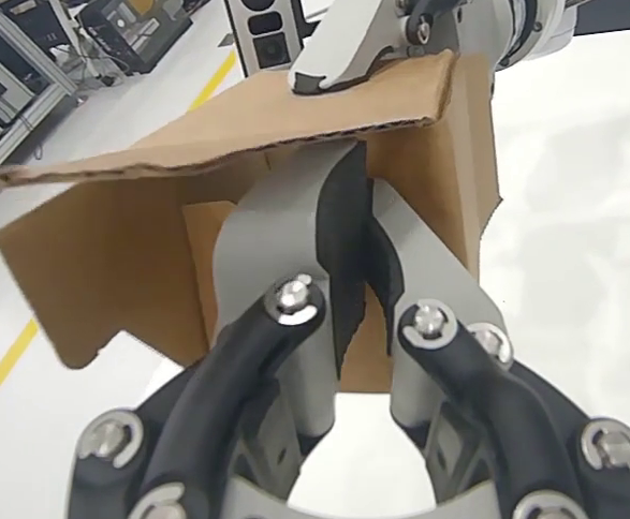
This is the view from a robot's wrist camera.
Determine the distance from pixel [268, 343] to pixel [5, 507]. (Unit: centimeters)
Approx. 181.9 cm.
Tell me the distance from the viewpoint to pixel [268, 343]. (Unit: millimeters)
Approx. 85 mm.
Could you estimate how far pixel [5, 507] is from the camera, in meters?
Approx. 1.545 m.
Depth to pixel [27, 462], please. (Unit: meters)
Approx. 1.600 m.
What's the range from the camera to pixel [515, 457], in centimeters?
Approx. 6.8 cm.
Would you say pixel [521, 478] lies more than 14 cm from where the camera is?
No.
